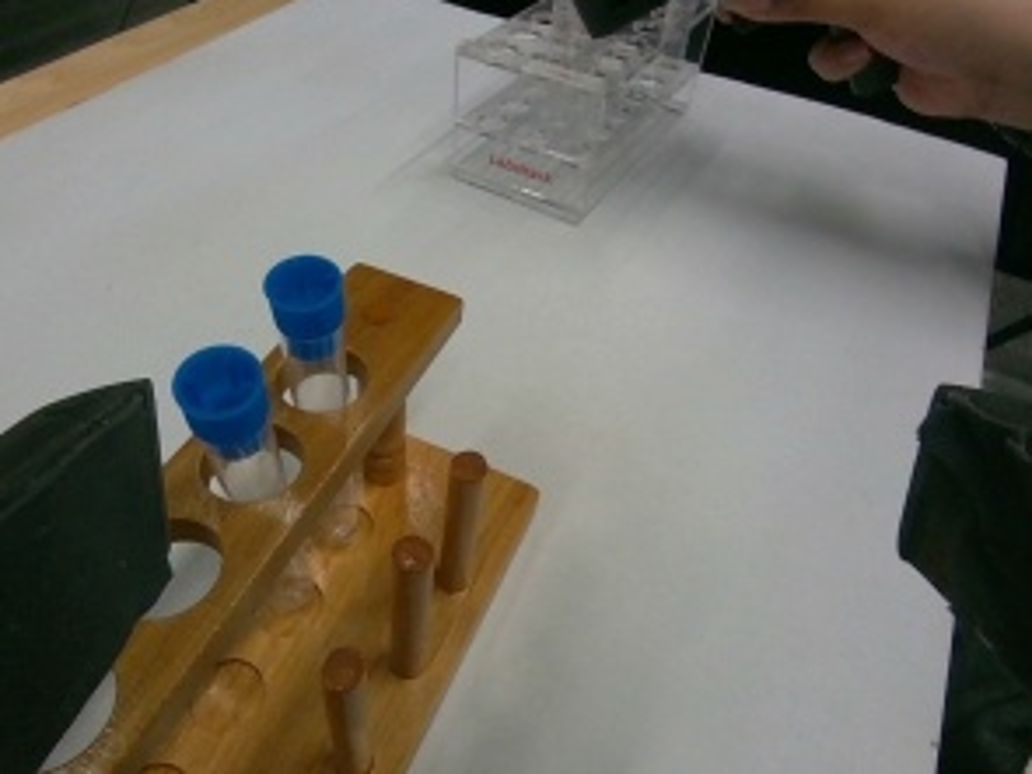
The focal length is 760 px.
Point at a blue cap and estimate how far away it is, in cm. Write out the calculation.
Location: (222, 397)
Edges: (207, 348), (242, 455)
Size in pixels = √((242 − 207)² + (455 − 348)²) = 113 px
Real size ≈ 2.1 cm
Distance from the camera = focal length × real size / size in pixels = 760 × 2.1 / 113 = 14.1 cm
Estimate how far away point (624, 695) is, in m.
0.224
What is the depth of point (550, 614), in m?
0.241
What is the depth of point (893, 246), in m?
0.392
